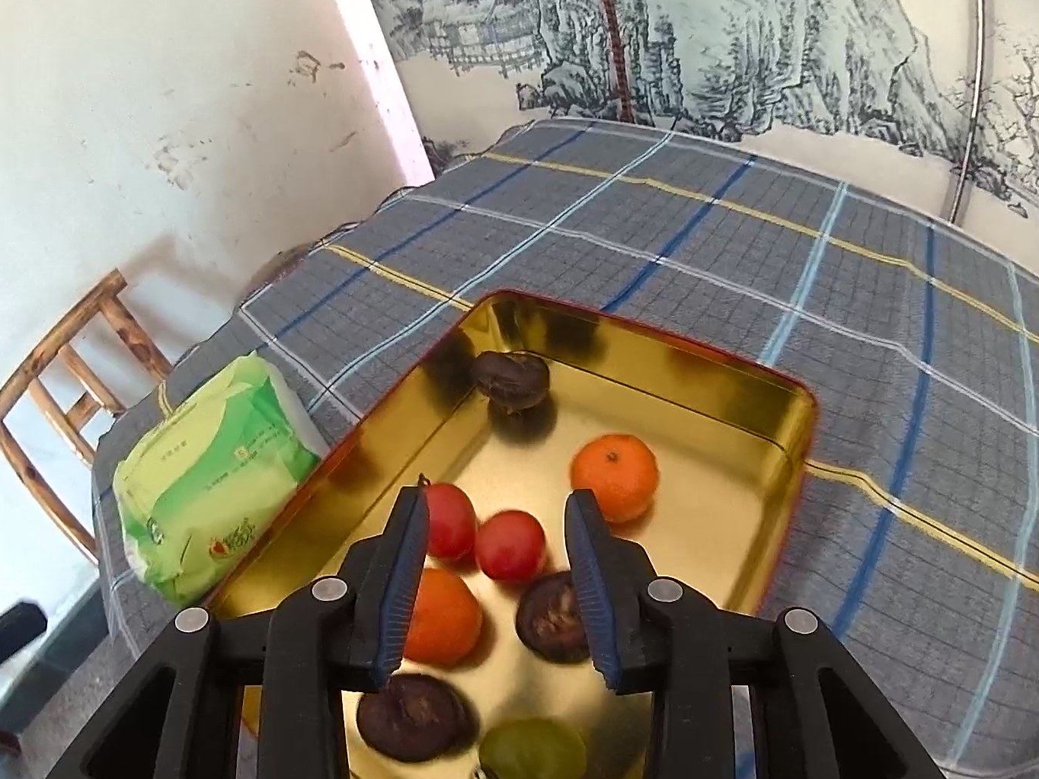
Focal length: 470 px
How far is the orange near (615, 465) from the red tomato near (510, 544)? Report lengths in cm. Approx. 5.3 cm.
Give me the width of the red tomato near (510, 544), please. Report lengths in cm. Approx. 2.8 cm.
the depth at the orange near (615, 465)? Report lengths in cm. Approx. 18.6 cm.
